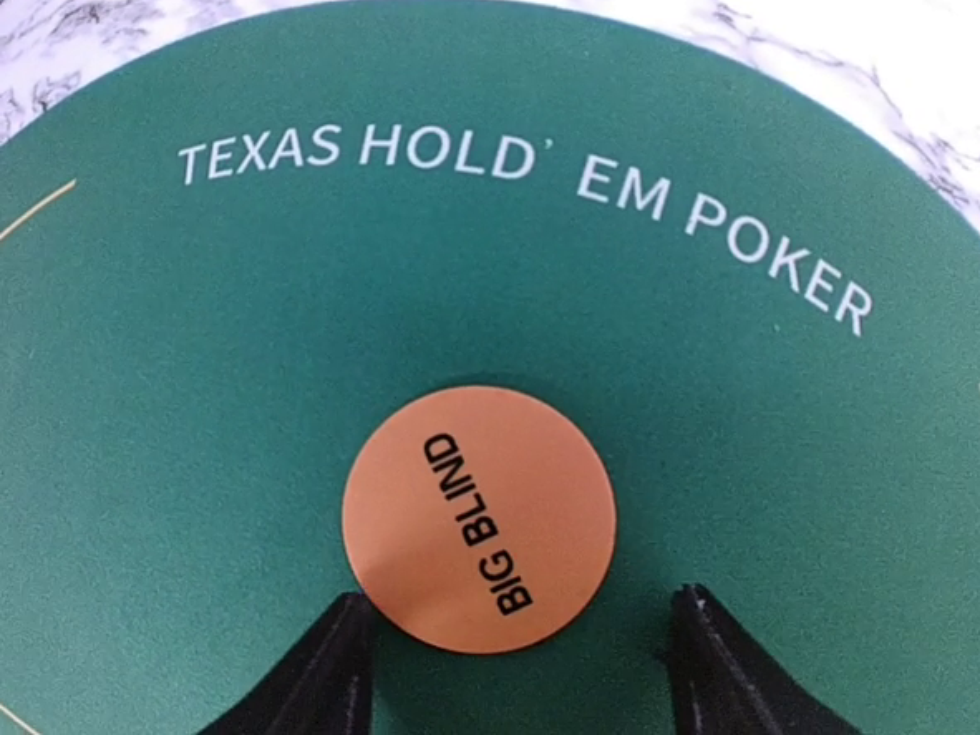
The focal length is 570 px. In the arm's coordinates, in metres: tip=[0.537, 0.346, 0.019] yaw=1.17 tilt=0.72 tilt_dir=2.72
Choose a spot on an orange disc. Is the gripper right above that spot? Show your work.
Orange disc: at (480, 516)
Going straight down, the gripper lands at: (523, 622)
Error right in the image: about -0.007 m
Error up in the image: about 0.020 m
Image right, in the arm's axes = (cos(yaw), sin(yaw)) = (cos(1.17), sin(1.17)) = (0.390, 0.921)
Image up, in the arm's axes = (-sin(yaw), cos(yaw)) = (-0.921, 0.390)
Move = error right * image right + error up * image up = -0.007 * (0.390, 0.921) + 0.020 * (-0.921, 0.390) = (-0.021, 0.001) m
New position = tip + move = (0.537, 0.346) + (-0.021, 0.001) = (0.516, 0.347) m
Length of the move = sqrt((-0.021)^2 + 0.001^2) = 0.021 m
Lined up (within 0.02 m)? 0.021 >= 0.02, so no
